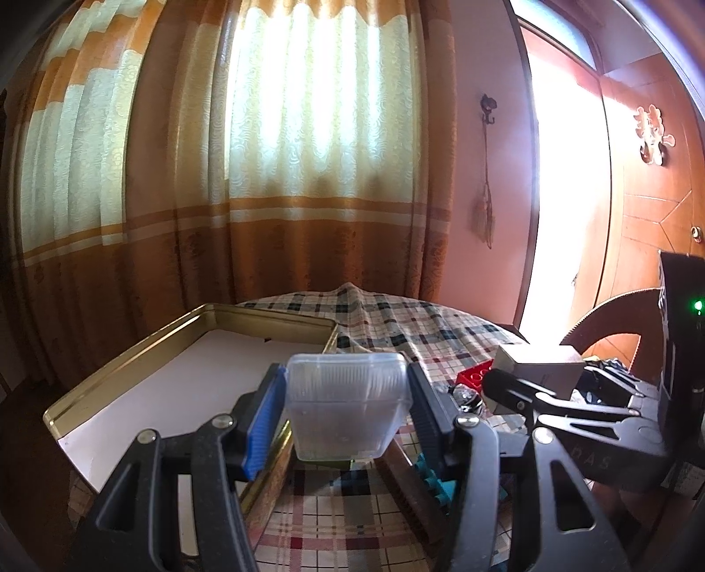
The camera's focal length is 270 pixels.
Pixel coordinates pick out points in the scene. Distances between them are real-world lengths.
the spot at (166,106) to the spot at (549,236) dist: 161 centimeters
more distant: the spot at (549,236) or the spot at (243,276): the spot at (549,236)
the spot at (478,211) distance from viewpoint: 83 centimeters
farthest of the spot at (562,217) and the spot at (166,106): the spot at (562,217)
